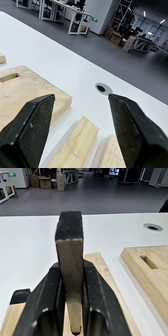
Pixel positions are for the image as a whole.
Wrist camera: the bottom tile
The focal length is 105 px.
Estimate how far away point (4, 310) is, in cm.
14.9
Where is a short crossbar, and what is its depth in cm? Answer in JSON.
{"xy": [69, 252], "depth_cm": 5.7}
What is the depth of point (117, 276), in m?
0.19
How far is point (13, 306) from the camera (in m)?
0.14
